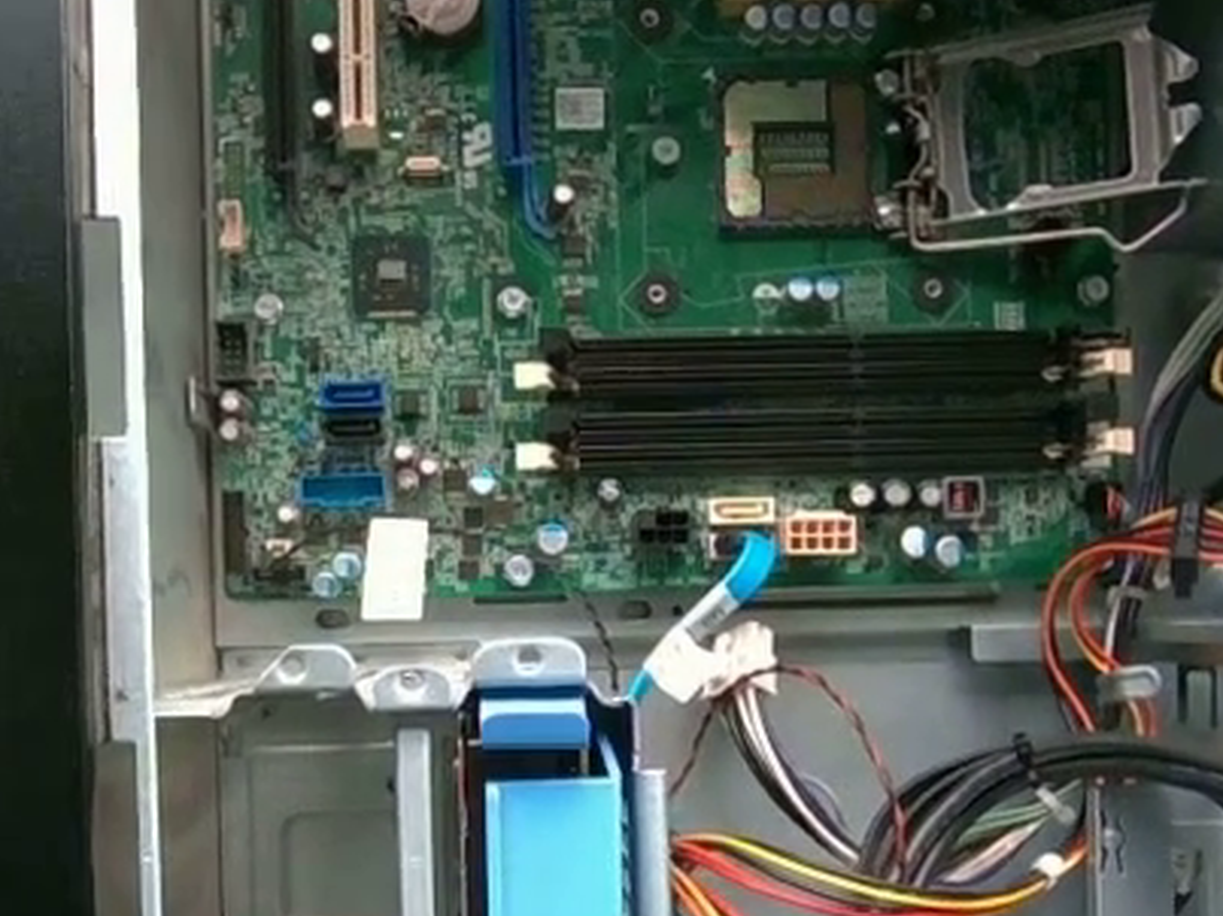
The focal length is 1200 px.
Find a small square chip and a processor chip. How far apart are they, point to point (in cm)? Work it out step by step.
Small square chip: at (392, 265), depth ~ 32.4 cm
Processor chip: at (796, 150), depth ~ 32.5 cm
Offset in the image plane ~ 11.4 cm
Depth offset = 32.5 - 32.4 = 0.1 cm
Straight-line distance = sqrt(offset in the image plane**2 + depth offset**2) = sqrt(11.4**2 + 0.1**2) = 11.4 cm
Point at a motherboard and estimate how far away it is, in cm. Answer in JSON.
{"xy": [608, 271], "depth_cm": 32.6}
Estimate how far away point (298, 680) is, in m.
0.184
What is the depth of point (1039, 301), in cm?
32.5
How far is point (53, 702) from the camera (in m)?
0.168
